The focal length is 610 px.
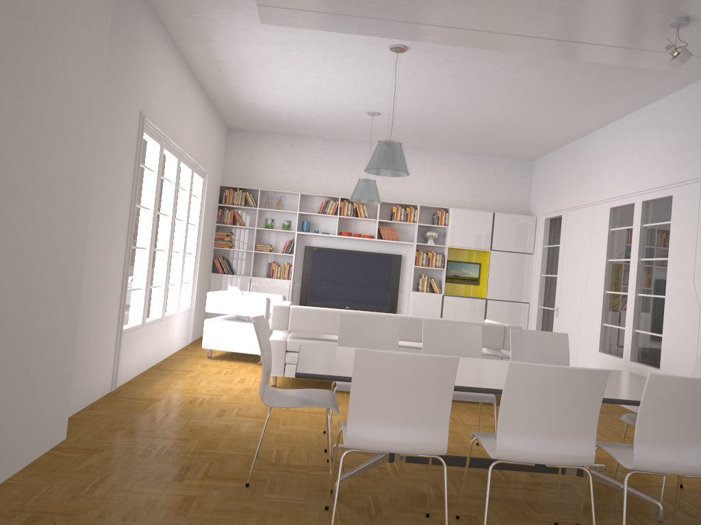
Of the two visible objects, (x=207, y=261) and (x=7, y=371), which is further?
(x=207, y=261)

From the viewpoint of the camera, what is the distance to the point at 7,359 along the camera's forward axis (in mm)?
3097

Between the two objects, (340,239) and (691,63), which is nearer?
(691,63)

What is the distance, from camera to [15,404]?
3224 millimetres

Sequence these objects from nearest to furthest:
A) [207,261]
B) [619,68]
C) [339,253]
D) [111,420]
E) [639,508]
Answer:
[639,508], [111,420], [619,68], [207,261], [339,253]

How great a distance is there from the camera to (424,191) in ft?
34.7

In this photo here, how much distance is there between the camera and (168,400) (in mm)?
5270

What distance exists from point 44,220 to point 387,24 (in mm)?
3101

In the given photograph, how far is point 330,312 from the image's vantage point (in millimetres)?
6234

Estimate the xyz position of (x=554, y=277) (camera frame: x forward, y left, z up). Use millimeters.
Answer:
(10123, -3397, -469)

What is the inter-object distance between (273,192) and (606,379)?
26.5ft

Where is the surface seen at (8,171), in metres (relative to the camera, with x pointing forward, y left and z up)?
(2.93, 1.65, 0.38)

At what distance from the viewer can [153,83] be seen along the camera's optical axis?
5.77 m

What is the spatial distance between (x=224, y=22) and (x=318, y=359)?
144 inches

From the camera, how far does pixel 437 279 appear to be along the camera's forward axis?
1046 centimetres

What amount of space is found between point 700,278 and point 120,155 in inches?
213

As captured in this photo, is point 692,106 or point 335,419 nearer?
point 335,419

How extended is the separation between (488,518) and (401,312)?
714cm

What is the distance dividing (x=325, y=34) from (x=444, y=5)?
1.58m

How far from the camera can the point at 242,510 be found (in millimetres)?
3083

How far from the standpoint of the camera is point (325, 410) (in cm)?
543

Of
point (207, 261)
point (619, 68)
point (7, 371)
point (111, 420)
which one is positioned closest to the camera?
point (7, 371)

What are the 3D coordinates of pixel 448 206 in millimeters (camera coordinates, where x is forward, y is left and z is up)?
(10594, -1715, 752)
